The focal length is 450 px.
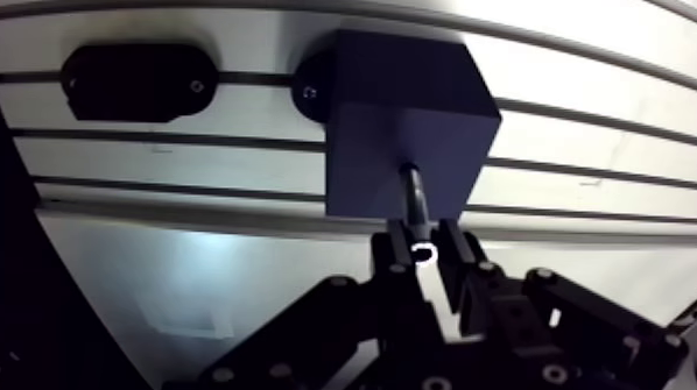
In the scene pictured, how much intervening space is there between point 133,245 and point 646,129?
429 millimetres

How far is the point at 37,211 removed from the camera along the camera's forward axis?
0.32m

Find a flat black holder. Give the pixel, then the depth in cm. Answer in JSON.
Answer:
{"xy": [139, 79], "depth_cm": 23.2}

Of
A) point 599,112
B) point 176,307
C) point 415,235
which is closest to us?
point 415,235

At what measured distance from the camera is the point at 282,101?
0.876 ft

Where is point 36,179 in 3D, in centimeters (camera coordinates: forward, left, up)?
(30.7, 25.9, 1.2)

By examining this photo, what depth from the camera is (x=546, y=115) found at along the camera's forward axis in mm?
279

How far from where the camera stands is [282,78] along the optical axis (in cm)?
26.0

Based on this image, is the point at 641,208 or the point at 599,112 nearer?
the point at 599,112

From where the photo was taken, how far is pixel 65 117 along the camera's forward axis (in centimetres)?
26.2

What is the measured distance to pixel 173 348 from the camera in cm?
50.6

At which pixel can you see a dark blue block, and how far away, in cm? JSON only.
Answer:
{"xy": [405, 127], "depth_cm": 19.5}

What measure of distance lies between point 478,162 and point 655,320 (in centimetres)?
53.0

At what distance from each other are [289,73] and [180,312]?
0.988 feet

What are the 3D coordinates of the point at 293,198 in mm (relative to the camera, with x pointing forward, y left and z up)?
(332, 41, -3)

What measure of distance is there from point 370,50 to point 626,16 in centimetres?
16.4

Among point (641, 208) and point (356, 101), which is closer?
point (356, 101)

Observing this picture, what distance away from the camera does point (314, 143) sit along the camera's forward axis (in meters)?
0.30

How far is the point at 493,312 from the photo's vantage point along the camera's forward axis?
0.11 m
